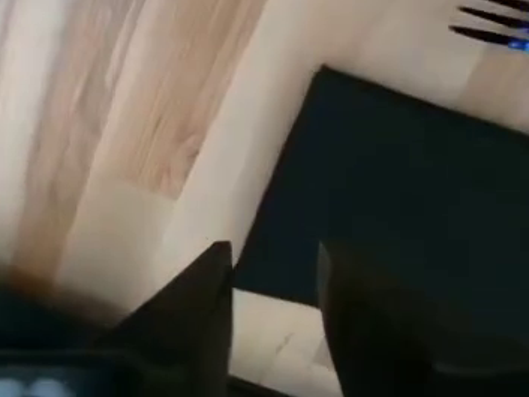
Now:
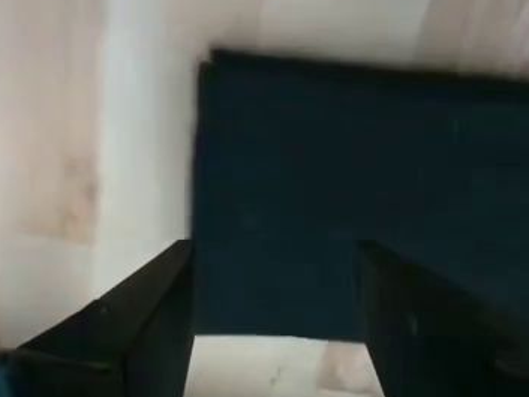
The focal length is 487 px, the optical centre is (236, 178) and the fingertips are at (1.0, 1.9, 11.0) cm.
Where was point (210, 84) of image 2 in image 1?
[314, 92]
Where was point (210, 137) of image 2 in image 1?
[301, 130]
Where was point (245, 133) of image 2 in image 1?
[331, 131]
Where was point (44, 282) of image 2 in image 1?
[119, 226]
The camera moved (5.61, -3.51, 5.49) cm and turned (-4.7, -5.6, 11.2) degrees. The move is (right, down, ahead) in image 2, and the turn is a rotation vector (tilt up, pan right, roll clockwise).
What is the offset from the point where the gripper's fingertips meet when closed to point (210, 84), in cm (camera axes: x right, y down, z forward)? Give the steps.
In image 1: (314, 92)
Lens distortion: small
Without the rotation = (314, 92) rotated by (4.7, 5.6, -11.2) degrees = (342, 29)
Disparity in x = 342 - 210 = 132 px
Pixels from centre = 342 - 236 = 106 px
Depth = (focal length · move right - pixels from centre · move ahead) / disparity = (487 · 5.61 - 106 · 5.49) / 132 = (2732.07 - 581.94) / 132 = 2150.13 / 132 = 16.3 cm
Right of the camera = (x - centre x) · depth / focal length = (210 - 236) · 16.3 / 487 = -0.9 cm
Down from the camera = (y - centre y) · depth / focal length = (84 - 178) · 16.3 / 487 = -3.1 cm
Offset = (right, down, depth) - fingertips = (-0.9, -3.1, 16.3) - (1.0, 1.9, 11.0) = (-1.9, -5.0, 5.3) cm
Would the fingertips close on that exact spot? no
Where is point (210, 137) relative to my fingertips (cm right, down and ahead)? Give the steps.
In image 1: (301, 130)
Lens distortion: small
Without the rotation = (301, 130) rotated by (4.7, 5.6, -11.2) degrees = (336, 71)
Disparity in x = 336 - 210 = 126 px
Pixels from centre = 336 - 236 = 100 px
Depth = (focal length · move right - pixels from centre · move ahead) / disparity = (487 · 5.61 - 100 · 5.49) / 126 = (2732.07 - 549) / 126 = 2183.07 / 126 = 17.3 cm
Right of the camera = (x - centre x) · depth / focal length = (210 - 236) · 17.3 / 487 = -0.9 cm
Down from the camera = (y - centre y) · depth / focal length = (137 - 178) · 17.3 / 487 = -1.5 cm
Offset = (right, down, depth) - fingertips = (-0.9, -1.5, 17.3) - (1.0, 1.9, 11.0) = (-1.9, -3.4, 6.3) cm
Would the fingertips close on that exact spot? no
